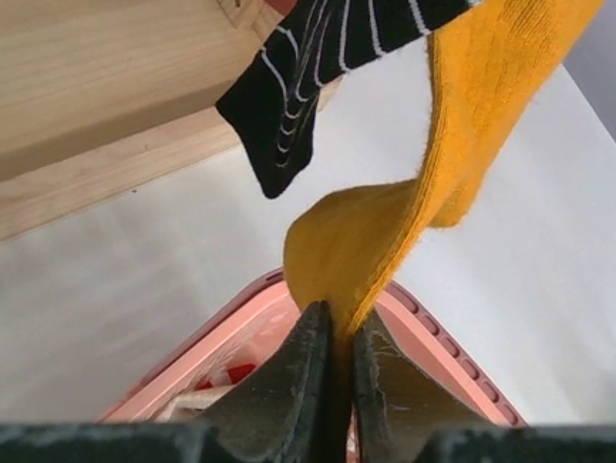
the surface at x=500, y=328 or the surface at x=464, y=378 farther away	surface at x=500, y=328
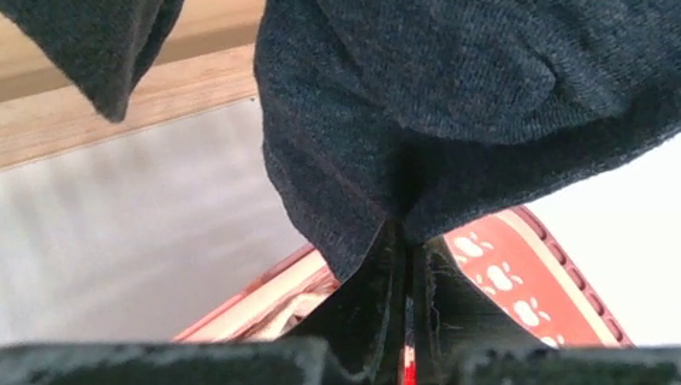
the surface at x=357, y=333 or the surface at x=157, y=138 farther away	surface at x=157, y=138
